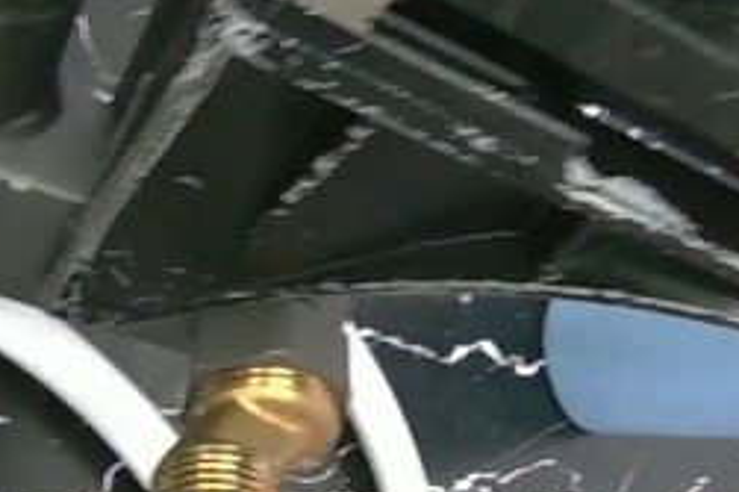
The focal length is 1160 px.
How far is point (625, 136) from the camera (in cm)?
15.9
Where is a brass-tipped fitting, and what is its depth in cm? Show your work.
Pixel: (257, 419)
Edges: (183, 419), (301, 471)
Apparent size = √((301 − 183)² + (471 − 419)²) = 129 px
Real size ≈ 2.2 cm
Distance = focal length × real size / apparent size = 1160 × 2.2 / 129 = 19.8 cm
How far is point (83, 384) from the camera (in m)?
0.270
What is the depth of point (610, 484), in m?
0.437
